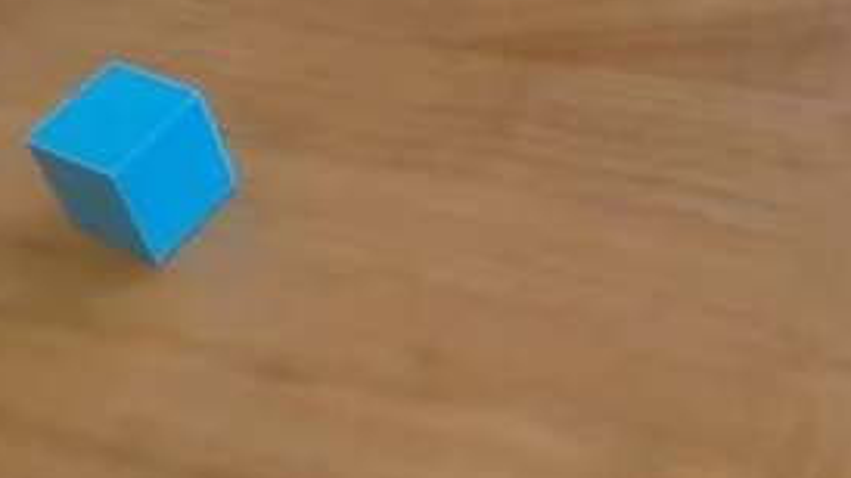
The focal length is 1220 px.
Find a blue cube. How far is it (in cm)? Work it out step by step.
Location: (128, 153)
Endpoints: (76, 96), (201, 221)
Size in the image = √((201 - 76)² + (221 - 96)²) = 177 px
Real size ≈ 4.1 cm
Depth = focal length × real size / size in the image = 1220 × 4.1 / 177 = 28.3 cm
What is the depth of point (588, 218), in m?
0.273
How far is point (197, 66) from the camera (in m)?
0.338
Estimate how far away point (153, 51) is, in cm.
34.6
